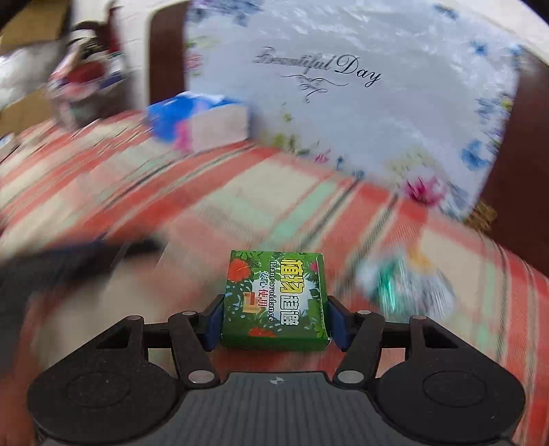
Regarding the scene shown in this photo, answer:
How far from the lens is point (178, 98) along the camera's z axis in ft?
1.042

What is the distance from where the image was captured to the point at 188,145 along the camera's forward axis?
298 millimetres

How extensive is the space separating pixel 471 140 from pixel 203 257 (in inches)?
11.79

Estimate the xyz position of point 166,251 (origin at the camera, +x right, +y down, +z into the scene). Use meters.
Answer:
(-0.091, 0.008, 0.192)

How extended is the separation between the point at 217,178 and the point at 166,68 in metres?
0.334

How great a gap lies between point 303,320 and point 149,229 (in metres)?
0.162

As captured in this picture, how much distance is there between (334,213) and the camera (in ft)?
0.783

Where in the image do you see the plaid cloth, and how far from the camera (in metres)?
(240,205), 0.238 metres

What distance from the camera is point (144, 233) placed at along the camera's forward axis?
0.669ft

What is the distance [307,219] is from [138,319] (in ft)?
0.579

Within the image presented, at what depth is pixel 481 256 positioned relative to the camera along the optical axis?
210 mm

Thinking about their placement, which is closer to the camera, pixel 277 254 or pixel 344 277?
pixel 277 254

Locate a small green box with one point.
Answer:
[274,298]

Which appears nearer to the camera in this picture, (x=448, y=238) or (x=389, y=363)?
(x=389, y=363)

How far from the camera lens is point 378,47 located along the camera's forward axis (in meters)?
0.206

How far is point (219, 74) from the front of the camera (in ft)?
1.085

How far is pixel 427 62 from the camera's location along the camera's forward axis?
7.35 inches

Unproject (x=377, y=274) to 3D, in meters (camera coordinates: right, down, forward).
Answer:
(0.066, 0.022, 0.161)

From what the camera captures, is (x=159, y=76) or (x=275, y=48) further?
(x=159, y=76)
